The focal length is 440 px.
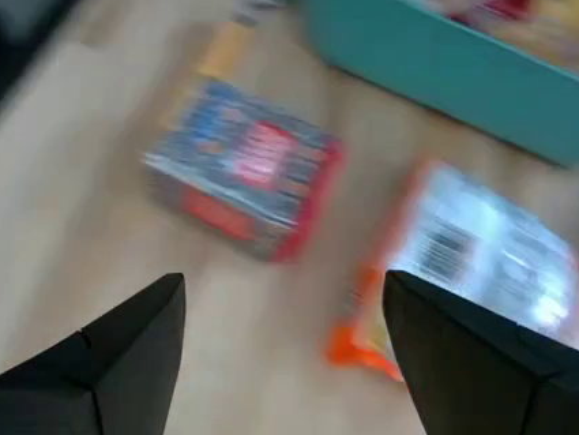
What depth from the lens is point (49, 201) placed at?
0.222m

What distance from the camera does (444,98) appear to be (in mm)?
292

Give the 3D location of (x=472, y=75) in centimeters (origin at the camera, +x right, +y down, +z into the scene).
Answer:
(10.6, -8.3, 26.7)

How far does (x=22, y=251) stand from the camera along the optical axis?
20.8 centimetres

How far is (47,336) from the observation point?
0.197 metres

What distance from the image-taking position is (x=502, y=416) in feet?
0.240

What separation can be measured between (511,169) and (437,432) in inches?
10.36

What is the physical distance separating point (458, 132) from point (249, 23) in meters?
0.163

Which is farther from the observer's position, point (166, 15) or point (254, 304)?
point (166, 15)

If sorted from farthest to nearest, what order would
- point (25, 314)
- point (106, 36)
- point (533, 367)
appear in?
1. point (106, 36)
2. point (25, 314)
3. point (533, 367)

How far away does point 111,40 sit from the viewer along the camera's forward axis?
0.273 meters

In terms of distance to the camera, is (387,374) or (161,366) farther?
(387,374)

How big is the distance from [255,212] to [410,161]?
0.448 feet

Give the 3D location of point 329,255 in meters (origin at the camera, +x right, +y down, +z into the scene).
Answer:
(0.022, 0.021, 0.252)

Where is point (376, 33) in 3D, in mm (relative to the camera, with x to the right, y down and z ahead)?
(51, -109, 267)

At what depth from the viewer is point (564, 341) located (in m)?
0.268

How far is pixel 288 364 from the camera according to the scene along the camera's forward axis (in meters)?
0.221

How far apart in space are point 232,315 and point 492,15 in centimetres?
24.3

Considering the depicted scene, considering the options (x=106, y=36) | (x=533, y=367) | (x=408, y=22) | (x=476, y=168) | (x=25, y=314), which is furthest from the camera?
(x=476, y=168)

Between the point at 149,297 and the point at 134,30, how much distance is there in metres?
0.249

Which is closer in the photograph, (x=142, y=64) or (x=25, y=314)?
(x=25, y=314)

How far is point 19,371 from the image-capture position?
0.191 ft

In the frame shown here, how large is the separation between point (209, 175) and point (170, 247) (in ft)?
0.168
